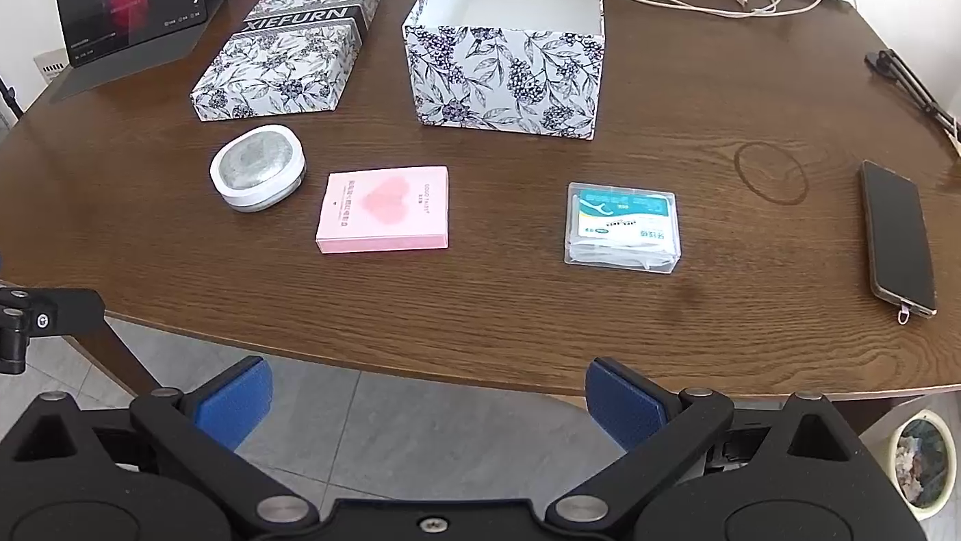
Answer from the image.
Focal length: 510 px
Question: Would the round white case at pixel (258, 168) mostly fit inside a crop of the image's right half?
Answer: no

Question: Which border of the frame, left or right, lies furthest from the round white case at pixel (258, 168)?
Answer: right

